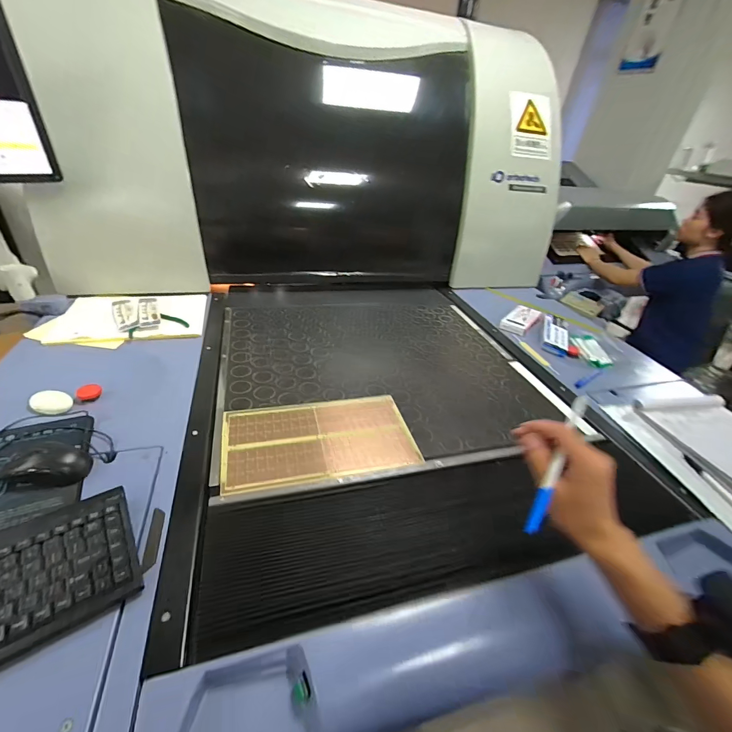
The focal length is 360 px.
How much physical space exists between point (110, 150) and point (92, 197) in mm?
126

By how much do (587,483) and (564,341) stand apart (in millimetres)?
767

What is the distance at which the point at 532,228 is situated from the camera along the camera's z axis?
4.652ft

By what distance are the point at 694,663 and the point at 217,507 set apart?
0.524 m

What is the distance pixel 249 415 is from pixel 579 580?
0.533 m

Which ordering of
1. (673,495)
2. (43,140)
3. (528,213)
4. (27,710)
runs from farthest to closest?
1. (528,213)
2. (43,140)
3. (673,495)
4. (27,710)

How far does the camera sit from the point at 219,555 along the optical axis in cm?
44.0

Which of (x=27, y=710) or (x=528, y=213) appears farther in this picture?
(x=528, y=213)

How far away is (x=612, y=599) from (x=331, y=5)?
1728 millimetres

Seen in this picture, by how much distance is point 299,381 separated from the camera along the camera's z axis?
760 millimetres

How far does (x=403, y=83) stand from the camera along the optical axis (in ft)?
6.798

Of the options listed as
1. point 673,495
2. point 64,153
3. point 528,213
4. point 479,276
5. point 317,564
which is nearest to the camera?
point 317,564

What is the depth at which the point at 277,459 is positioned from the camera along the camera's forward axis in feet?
1.888

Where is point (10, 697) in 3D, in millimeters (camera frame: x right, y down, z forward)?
(-330, 308, 332)

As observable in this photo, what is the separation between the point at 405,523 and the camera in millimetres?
505

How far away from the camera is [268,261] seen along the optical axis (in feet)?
7.147

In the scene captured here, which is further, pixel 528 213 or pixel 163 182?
pixel 528 213

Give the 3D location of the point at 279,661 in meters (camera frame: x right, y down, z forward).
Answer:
(-0.092, 0.314, 0.379)

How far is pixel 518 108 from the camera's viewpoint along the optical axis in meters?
1.201

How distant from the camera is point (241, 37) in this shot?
4.558 ft

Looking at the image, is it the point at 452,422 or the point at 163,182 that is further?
the point at 163,182

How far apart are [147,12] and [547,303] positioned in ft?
5.023

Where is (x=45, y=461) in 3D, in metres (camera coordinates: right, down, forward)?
(-0.458, 0.137, 0.511)
